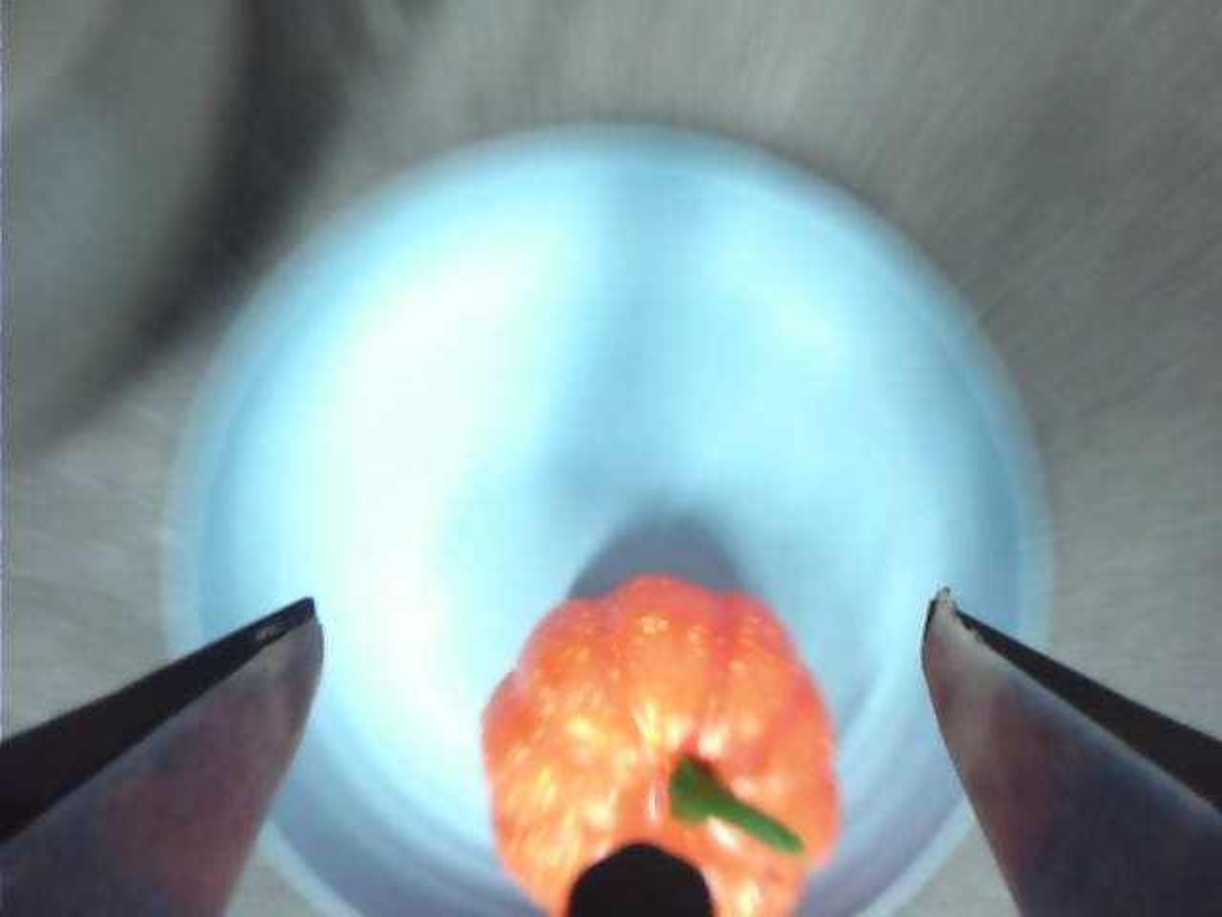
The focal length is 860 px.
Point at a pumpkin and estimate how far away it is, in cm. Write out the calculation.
Position in the image: (659, 734)
Opposite edges: (484, 744), (833, 744)
Size in pixels = 833 - 484 = 349 px
Actual size ≈ 7.4 cm
Depth = focal length · actual size / size in pixels = 860 · 7.4 / 349 = 18.2 cm
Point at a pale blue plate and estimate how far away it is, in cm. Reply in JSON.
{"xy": [382, 478], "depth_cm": 22.1}
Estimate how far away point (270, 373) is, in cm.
20.1
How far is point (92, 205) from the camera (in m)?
0.156
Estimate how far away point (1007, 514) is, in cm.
20.9
